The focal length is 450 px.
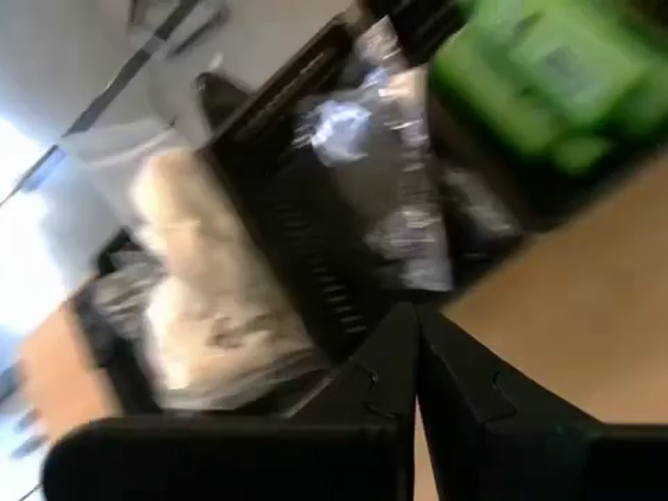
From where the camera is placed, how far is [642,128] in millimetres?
178

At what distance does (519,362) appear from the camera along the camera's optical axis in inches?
8.87

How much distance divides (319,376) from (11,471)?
7.216 ft

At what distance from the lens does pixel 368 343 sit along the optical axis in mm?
83

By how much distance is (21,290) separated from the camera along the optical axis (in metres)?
1.947

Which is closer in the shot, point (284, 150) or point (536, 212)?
point (536, 212)

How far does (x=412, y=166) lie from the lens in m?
0.197

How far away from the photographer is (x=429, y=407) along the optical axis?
8.3cm

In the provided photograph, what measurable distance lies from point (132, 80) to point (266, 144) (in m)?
1.664

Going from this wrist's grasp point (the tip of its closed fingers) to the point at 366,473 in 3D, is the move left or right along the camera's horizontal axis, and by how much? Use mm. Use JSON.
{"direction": "left", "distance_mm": 16}

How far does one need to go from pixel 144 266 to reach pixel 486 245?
0.199 m

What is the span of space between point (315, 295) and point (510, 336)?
0.104 metres

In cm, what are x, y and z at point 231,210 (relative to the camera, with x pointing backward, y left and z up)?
(-24.0, 5.3, 2.1)

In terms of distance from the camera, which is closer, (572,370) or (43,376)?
(572,370)

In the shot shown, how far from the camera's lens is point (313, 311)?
9.03 inches

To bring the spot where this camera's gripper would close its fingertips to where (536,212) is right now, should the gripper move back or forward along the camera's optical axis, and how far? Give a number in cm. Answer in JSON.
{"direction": "forward", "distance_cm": 7.3}

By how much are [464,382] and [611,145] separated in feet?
0.564

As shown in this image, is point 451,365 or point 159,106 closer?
point 451,365

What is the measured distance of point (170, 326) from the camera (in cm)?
23.9

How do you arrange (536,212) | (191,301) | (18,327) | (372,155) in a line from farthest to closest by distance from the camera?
1. (18,327)
2. (191,301)
3. (372,155)
4. (536,212)

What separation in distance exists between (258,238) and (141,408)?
173mm

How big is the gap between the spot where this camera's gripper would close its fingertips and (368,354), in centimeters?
3.3

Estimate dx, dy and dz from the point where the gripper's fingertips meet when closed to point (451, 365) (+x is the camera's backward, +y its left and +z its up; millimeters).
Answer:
(36, 0, 1)

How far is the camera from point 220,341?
23.7 cm

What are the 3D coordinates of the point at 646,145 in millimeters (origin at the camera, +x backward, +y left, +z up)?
(-180, -132, 45)

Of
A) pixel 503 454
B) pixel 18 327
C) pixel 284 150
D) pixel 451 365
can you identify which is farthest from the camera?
pixel 18 327

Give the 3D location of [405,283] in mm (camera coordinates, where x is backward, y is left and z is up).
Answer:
(-220, -36, -16)
